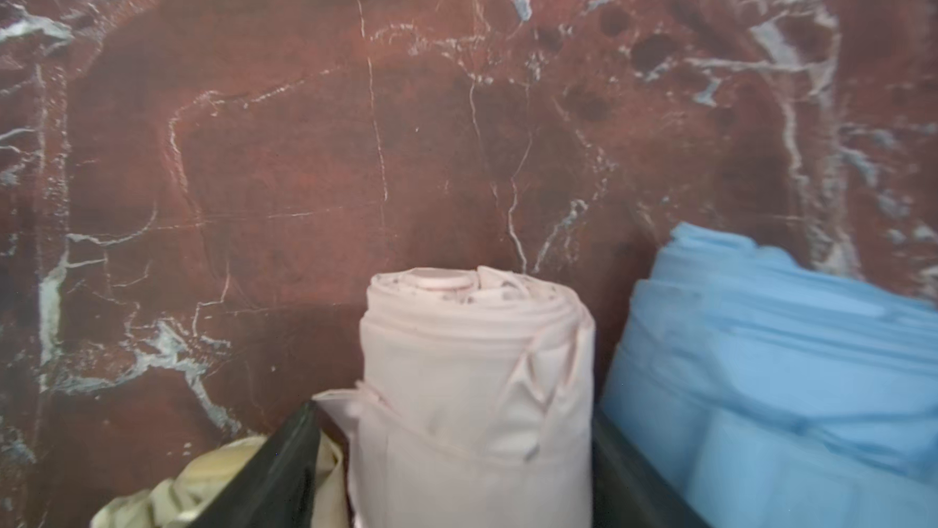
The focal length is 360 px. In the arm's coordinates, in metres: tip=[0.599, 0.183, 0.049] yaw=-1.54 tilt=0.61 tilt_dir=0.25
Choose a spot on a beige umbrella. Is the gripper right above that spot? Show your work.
Beige umbrella: pixel (164, 496)
Spot straight below the gripper: (457, 385)
Offset right in the picture ≈ -0.080 m
Offset up in the picture ≈ -0.024 m
Picture right, in the arm's axes = (cos(yaw), sin(yaw)) = (cos(-1.54), sin(-1.54)) = (0.031, -1.000)
Picture up, in the arm's axes = (-sin(yaw), cos(yaw)) = (1.000, 0.031)
Move = offset right · picture right + offset up · picture up = -0.080 · (0.031, -1.000) + (-0.024) · (1.000, 0.031) = (-0.026, 0.079) m
Goal = tip + move = (0.599, 0.183) + (-0.026, 0.079) = (0.573, 0.262) m
Distance to move = √((-0.026)² + 0.079²) = 0.083 m
Lined up (within 0.02 m)? 0.083 ≥ 0.02, so no
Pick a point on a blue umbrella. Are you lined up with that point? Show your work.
Blue umbrella: pixel (769, 368)
Spot straight below the gripper: (457, 385)
Offset right in the picture ≈ 0.069 m
Offset up in the picture ≈ 0.019 m
Picture right, in the arm's axes = (cos(yaw), sin(yaw)) = (cos(-1.54), sin(-1.54)) = (0.031, -1.000)
Picture up, in the arm's axes = (-sin(yaw), cos(yaw)) = (1.000, 0.031)
Move = offset right · picture right + offset up · picture up = 0.069 · (0.031, -1.000) + 0.019 · (1.000, 0.031) = (0.021, -0.068) m
Goal = tip + move = (0.599, 0.183) + (0.021, -0.068) = (0.620, 0.115) m
Distance to move = √(0.021² + (-0.068)²) = 0.071 m
Lined up (within 0.02 m)? 0.071 ≥ 0.02, so no
